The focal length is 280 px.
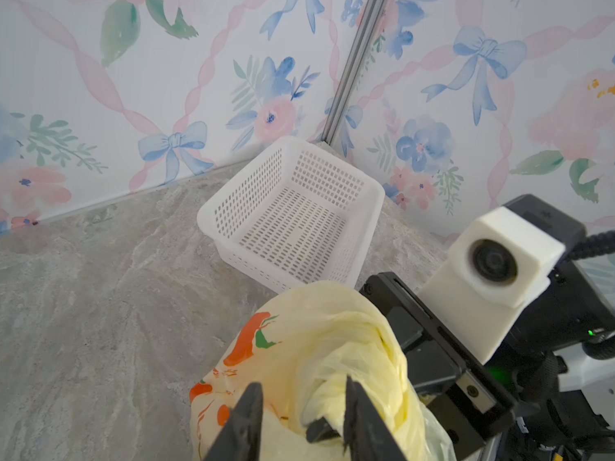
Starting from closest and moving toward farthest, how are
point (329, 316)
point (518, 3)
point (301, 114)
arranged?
1. point (329, 316)
2. point (518, 3)
3. point (301, 114)

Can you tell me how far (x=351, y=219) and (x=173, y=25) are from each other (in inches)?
18.57

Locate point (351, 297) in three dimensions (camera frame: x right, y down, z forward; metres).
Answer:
(0.023, 0.034, 0.148)

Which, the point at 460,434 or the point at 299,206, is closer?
the point at 460,434

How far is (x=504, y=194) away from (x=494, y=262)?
644 mm

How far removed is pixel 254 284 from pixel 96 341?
0.767ft

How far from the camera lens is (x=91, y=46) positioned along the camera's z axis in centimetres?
38.6

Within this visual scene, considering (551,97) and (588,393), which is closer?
(588,393)

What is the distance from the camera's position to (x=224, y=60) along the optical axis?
529 millimetres

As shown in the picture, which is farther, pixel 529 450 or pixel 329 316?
pixel 529 450

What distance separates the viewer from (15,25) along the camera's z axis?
1.067ft

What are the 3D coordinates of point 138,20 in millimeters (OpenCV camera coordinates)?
(-246, -287, 404)

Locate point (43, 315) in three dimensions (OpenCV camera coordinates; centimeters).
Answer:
(-35.9, 10.8, 36.8)

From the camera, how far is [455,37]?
611 mm

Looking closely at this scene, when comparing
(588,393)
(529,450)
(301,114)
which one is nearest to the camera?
(588,393)

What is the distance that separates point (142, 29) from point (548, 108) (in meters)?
0.735

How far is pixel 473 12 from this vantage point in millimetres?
579

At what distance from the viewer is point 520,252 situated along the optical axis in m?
0.113

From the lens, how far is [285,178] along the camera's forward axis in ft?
2.190

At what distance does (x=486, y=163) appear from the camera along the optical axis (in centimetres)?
64.6

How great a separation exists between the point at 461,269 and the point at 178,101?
0.552 meters

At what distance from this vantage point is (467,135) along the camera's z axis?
654 mm

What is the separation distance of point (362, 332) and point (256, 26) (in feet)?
1.925
